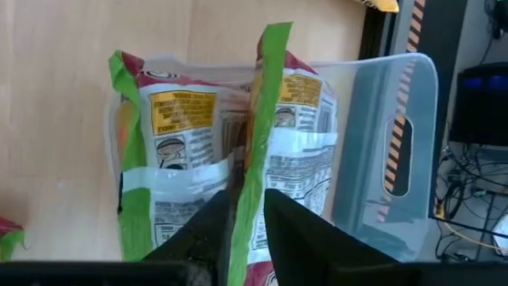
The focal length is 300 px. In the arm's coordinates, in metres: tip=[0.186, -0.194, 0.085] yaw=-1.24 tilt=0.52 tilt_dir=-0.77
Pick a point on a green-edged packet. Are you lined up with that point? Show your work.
Green-edged packet: pixel (264, 130)
Going straight down, the gripper lands at: (235, 195)
Error right in the picture: about 0.013 m
Error up in the picture: about 0.025 m
Picture right, in the arm's axes = (cos(yaw), sin(yaw)) = (cos(-1.24), sin(-1.24)) = (0.325, -0.946)
Picture up, in the arm's axes = (-sin(yaw), cos(yaw)) = (0.946, 0.325)
Move = error right * picture right + error up * picture up = 0.013 * (0.325, -0.946) + 0.025 * (0.946, 0.325) = (0.028, -0.004) m
Goal = tip + move = (0.186, -0.194) + (0.028, -0.004) = (0.214, -0.198) m
Distance to move = sqrt(0.028^2 + (-0.004)^2) = 0.028 m
Lined up (within 0.02 m)? 0.028 >= 0.02, so no
